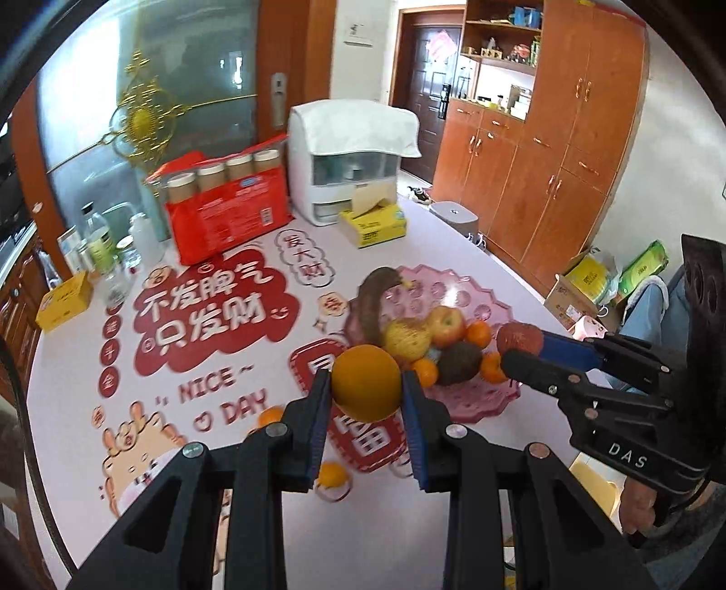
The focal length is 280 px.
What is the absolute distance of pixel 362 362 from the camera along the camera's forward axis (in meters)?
0.110

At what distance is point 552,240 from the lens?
58.65 inches

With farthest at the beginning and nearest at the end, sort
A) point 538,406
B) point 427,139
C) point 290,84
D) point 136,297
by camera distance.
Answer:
point 427,139 > point 290,84 > point 136,297 > point 538,406

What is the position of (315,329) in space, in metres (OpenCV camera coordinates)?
(-0.074, 0.034, 0.446)

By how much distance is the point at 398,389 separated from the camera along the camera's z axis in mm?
112

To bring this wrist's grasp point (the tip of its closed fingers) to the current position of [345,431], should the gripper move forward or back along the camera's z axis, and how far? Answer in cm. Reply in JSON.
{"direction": "forward", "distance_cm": 20.5}

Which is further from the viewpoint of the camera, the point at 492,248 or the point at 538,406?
the point at 492,248

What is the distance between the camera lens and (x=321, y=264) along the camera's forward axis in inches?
22.03

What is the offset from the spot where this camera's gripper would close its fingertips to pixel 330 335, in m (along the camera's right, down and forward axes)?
(-0.049, 0.009, 0.310)

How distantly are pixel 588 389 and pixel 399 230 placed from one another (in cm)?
57.7

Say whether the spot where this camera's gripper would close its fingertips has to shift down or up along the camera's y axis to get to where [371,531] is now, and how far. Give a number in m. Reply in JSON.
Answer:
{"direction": "down", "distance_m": 0.224}

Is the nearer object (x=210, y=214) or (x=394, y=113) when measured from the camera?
(x=210, y=214)

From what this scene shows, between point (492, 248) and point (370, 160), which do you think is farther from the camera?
point (492, 248)

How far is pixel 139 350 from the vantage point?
37.2 cm

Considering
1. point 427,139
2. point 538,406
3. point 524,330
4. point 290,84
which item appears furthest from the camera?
point 427,139

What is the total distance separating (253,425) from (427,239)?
1.838 feet

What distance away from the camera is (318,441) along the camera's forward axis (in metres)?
0.081

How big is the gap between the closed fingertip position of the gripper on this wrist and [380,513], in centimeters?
24.6

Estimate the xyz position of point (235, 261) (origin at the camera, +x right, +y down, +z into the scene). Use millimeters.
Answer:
(-270, -100, 550)

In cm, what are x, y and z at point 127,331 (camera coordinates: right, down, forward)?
(-44.7, 4.6, 39.3)

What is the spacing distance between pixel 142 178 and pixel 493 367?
84.0 centimetres

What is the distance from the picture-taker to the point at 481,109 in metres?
1.507

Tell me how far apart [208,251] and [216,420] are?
37.2 cm

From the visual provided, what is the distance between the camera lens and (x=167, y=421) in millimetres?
303

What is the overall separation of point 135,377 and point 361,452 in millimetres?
379

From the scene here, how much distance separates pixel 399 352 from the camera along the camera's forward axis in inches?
14.53

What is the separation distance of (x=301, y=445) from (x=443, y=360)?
0.332 m
